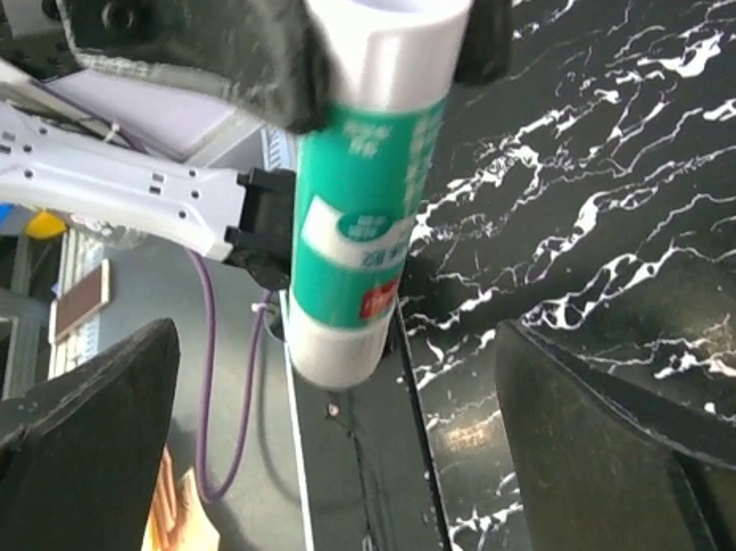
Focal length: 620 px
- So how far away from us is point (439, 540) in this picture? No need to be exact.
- 18 in.
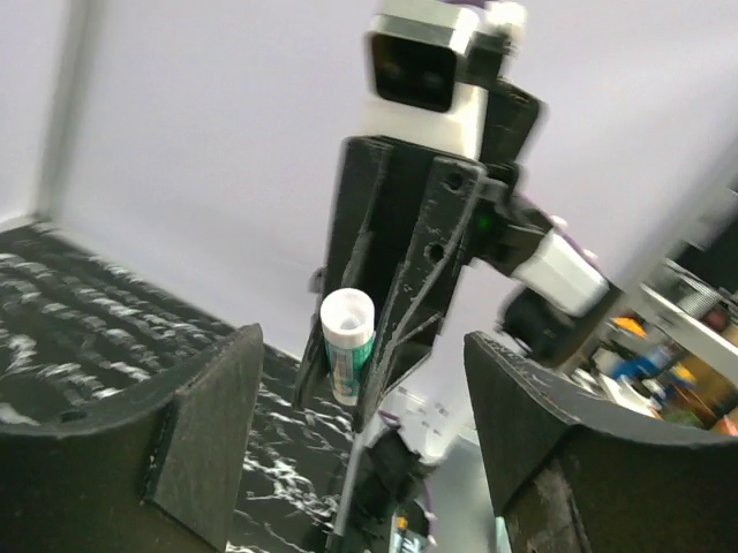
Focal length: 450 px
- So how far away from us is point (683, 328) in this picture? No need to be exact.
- 37 in.
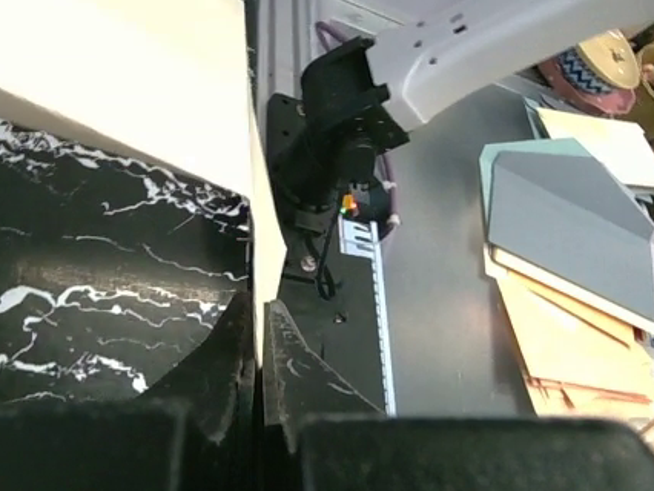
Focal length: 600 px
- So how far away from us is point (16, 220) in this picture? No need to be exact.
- 16 in.
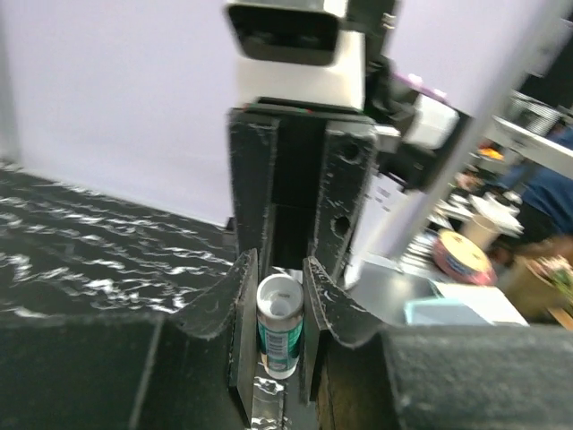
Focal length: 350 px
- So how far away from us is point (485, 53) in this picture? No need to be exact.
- 27 in.
